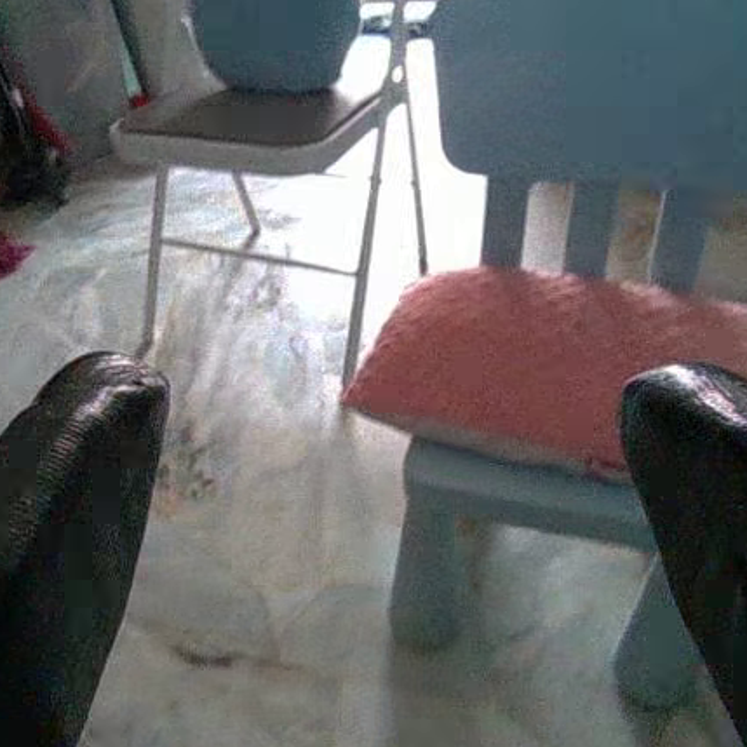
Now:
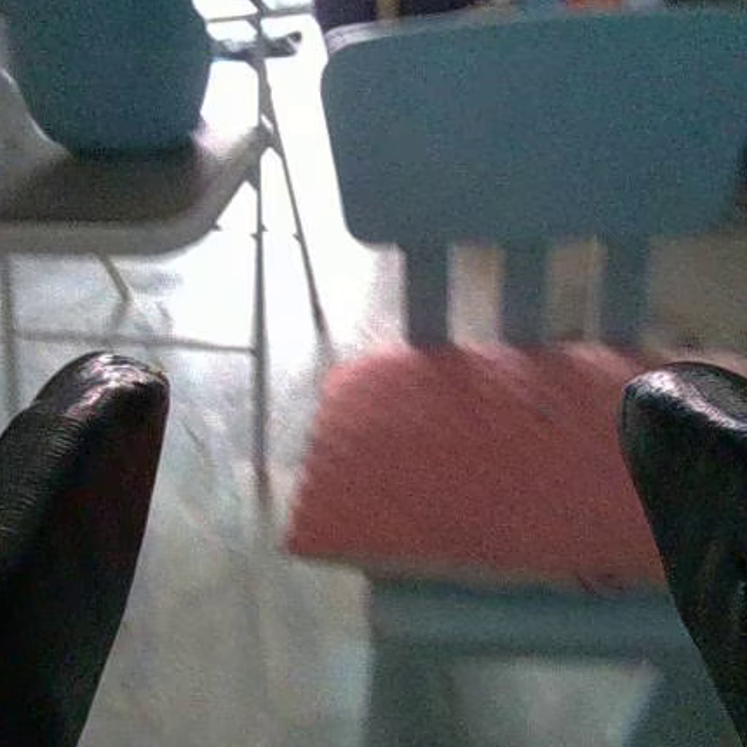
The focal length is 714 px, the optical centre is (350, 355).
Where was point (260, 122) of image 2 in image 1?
[390, 74]
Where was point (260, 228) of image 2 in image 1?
[378, 173]
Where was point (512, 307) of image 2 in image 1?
[577, 242]
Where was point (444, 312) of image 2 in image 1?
[518, 239]
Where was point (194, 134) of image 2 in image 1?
[334, 85]
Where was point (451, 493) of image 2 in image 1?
[489, 375]
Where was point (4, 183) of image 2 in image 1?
[170, 106]
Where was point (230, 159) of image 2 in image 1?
[361, 105]
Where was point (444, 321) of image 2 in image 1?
[518, 247]
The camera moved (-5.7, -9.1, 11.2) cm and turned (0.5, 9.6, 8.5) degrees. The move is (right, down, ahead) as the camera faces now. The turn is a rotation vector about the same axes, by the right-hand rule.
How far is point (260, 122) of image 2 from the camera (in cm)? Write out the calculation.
In image 1: (390, 74)
Lens distortion: small
Corrected for the turn = (390, 74) rotated by (-0.5, -9.6, -8.5) degrees = (229, 85)
Parallax in y = 85 - 122 = -37 px
Pixels from centre = 85 - 355 = -270 px
Depth = (focal length × move down - pixels from centre × move ahead) / parallax = (714 × (-9.1) - (-270) × 11.2) / (-37) = (-6497.4 - (-3024)) / (-37) = -3473.4 / (-37) = 93.9 cm
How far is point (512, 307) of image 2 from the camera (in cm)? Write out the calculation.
In image 1: (577, 242)
Lens distortion: small
Corrected for the turn = (577, 242) rotated by (-0.5, -9.6, -8.5) degrees = (433, 230)
Parallax in x = 433 - 512 = -79 px
Pixels from centre = 433 - 350 = 83 px
Depth = (focal length × move right - pixels from centre × move ahead) / parallax = (714 × (-5.7) - 83 × 11.2) / (-79) = (-4069.8 - 929.6) / (-79) = -4999.4 / (-79) = 63.3 cm
